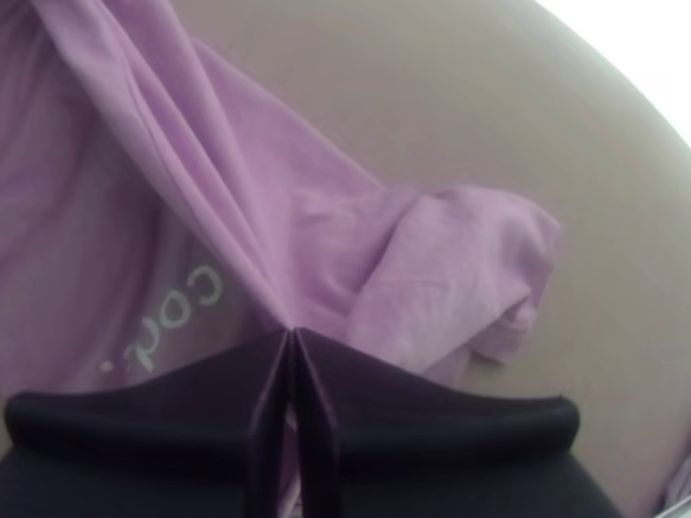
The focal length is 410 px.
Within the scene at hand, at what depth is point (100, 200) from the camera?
0.651ft

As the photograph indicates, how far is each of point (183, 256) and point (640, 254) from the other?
28.3 centimetres

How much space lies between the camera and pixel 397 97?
22.0 centimetres

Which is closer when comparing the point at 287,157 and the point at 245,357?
the point at 245,357

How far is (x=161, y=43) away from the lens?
0.178 meters

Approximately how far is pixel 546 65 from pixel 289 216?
0.198m

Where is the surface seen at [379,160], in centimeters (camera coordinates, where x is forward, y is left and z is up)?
(21.7, -1.9, 5.3)

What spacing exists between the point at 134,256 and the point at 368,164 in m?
0.137

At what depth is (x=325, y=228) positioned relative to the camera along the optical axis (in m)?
0.194

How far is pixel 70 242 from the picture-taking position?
0.196 m

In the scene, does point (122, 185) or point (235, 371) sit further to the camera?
point (122, 185)

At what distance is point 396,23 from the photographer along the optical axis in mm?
223

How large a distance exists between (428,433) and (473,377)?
0.185 m

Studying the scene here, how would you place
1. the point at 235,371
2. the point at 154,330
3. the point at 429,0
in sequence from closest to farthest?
the point at 235,371
the point at 154,330
the point at 429,0

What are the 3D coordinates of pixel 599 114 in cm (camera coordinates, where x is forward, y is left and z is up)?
(22.5, -17.6, 9.3)

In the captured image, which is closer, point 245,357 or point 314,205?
point 245,357

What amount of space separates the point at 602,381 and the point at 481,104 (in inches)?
7.41

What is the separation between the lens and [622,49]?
0.232 metres

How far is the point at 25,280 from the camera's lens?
0.193 m

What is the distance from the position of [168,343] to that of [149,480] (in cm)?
17.5

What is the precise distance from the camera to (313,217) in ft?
0.643

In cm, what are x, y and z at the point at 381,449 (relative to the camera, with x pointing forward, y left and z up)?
(3.8, -0.4, -1.9)

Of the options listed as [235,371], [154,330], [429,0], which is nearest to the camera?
[235,371]
